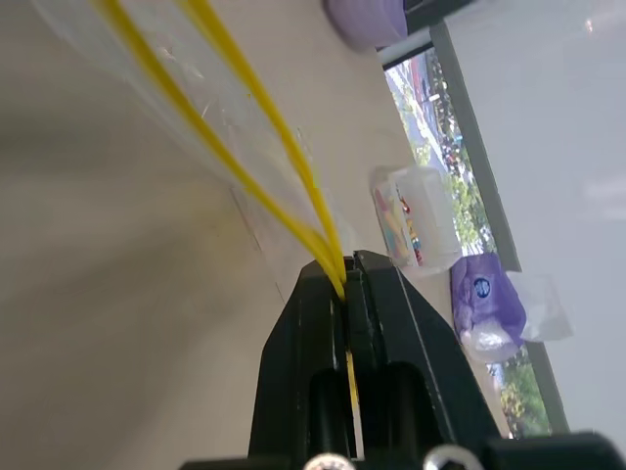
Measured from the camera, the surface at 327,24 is 14.5 inches away.
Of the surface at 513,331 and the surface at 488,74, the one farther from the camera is the surface at 488,74.
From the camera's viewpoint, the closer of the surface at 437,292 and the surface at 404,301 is the surface at 404,301.
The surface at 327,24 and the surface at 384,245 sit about 8.6 inches from each other.
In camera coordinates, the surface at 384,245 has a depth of 13.9 inches.
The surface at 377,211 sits 14.2 inches from the camera.
